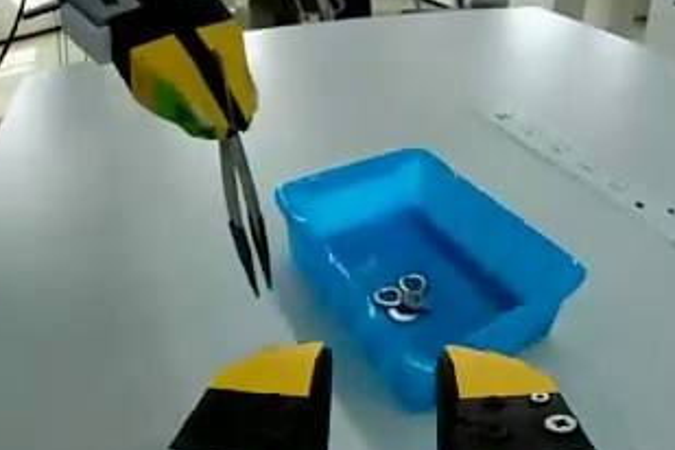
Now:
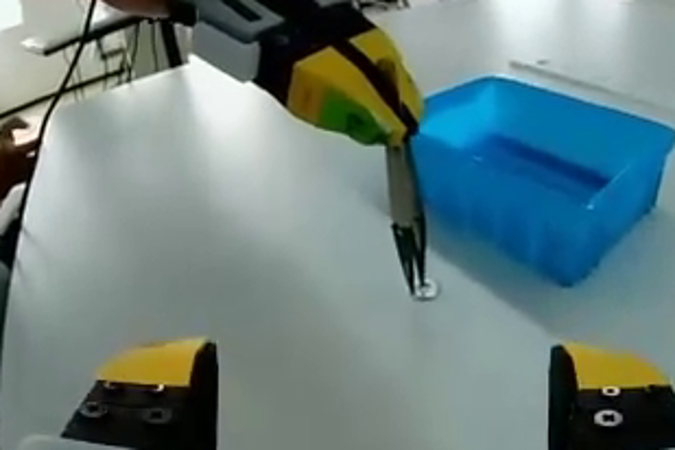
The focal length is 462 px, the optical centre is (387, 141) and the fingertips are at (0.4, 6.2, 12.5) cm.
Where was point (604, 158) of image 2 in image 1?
[509, 270]
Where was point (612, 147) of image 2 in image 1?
[520, 267]
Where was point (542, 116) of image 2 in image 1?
[461, 208]
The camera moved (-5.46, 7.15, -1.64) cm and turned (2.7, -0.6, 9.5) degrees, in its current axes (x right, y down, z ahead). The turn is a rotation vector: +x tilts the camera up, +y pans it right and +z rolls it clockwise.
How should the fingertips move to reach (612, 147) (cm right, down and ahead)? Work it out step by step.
In image 1: (520, 267)
Lens distortion: large, but it mostly cancels out here
Without the rotation = (520, 267) rotated by (-2.7, 0.6, -9.5) degrees = (548, 266)
Disparity in y = 266 − 147 = 119 px
Pixels from centre = 266 − 141 = 125 px
Depth = (focal length × move down − pixels from centre × move ahead) ÷ disparity = (462 × 7.15 − 125 × (-1.64)) ÷ 119 = (3303.3 − (-205)) ÷ 119 = 3508.3 ÷ 119 = 29.5 cm
Right of the camera ≈ 15.7 cm
Down from the camera ≈ 0.4 cm
Offset = (right, down, depth) − fingertips = (15.7, 0.4, 29.5) − (0.4, 6.2, 12.5) = (15.3, -5.8, 17.0) cm
Between the fingers? no
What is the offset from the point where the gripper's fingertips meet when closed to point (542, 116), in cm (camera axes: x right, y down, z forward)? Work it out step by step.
In image 1: (461, 208)
Lens distortion: small
Without the rotation = (461, 208) rotated by (-2.7, 0.6, -9.5) degrees = (478, 217)
Disparity in y = 217 − 116 = 101 px
Pixels from centre = 217 − 141 = 76 px
Depth = (focal length × move down − pixels from centre × move ahead) ÷ disparity = (462 × 7.15 − 76 × (-1.64)) ÷ 101 = (3303.3 − (-124.64)) ÷ 101 = 3427.94 ÷ 101 = 33.9 cm
Right of the camera ≈ 11.9 cm
Down from the camera ≈ -1.9 cm
Offset = (right, down, depth) − fingertips = (11.9, -1.9, 33.9) − (0.4, 6.2, 12.5) = (11.5, -8.1, 21.4) cm
Between the fingers? no
